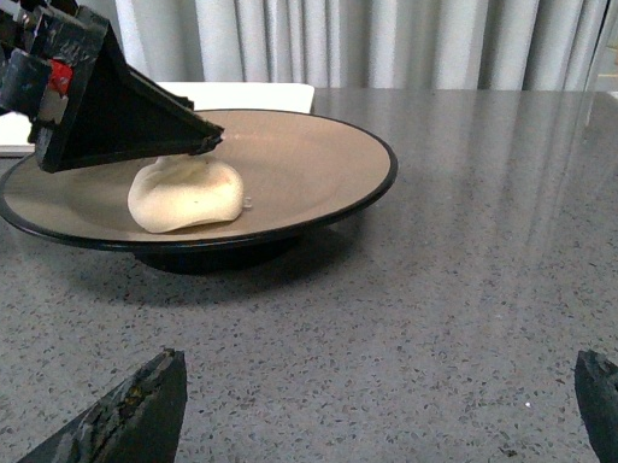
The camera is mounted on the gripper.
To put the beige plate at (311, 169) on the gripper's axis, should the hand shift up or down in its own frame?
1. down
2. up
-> 1
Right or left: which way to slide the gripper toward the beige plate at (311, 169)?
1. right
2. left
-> 2
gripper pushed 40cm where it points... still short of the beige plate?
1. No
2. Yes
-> 1
